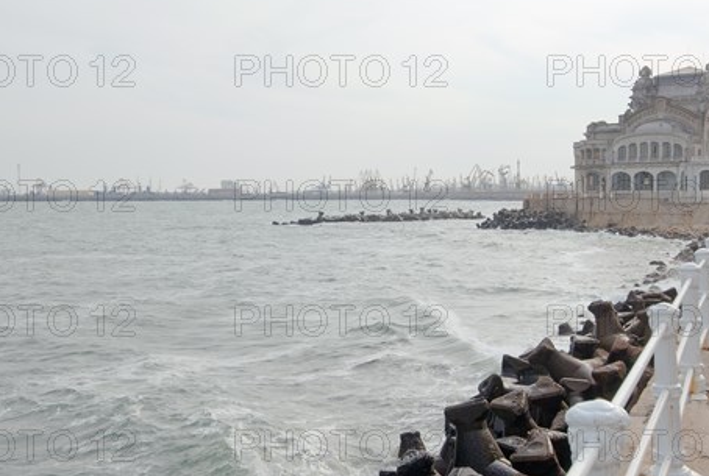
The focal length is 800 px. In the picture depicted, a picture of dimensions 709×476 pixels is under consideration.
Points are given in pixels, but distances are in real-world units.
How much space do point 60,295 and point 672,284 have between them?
20.7 meters

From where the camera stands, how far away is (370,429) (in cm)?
978

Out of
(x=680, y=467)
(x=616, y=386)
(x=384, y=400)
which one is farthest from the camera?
(x=384, y=400)

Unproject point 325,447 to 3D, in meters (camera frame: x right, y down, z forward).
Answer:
(-0.33, 2.43, 9.26)

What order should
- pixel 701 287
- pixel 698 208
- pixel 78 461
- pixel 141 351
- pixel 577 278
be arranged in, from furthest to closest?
pixel 698 208, pixel 577 278, pixel 141 351, pixel 78 461, pixel 701 287

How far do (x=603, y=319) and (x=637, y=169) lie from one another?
7190 centimetres

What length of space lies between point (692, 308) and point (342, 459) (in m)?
4.67

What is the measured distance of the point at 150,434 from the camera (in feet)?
33.2

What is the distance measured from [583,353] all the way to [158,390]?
659cm

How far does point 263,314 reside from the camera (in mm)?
21300

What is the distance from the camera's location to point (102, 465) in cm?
924

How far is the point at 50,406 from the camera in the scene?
1196 cm

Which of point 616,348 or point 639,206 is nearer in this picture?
point 616,348

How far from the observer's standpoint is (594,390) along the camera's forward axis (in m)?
7.71

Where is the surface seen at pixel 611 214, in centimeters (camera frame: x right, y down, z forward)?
(1961, -178, 6003)

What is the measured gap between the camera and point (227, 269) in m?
38.4

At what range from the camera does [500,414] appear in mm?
6785

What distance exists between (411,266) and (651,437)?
32.1 meters

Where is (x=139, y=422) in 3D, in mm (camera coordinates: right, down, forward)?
(-2824, 2429, 10611)

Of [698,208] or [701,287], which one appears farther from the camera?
[698,208]

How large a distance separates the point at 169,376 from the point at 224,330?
5.34 metres

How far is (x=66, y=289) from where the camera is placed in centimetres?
3122

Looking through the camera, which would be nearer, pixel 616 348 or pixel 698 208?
pixel 616 348
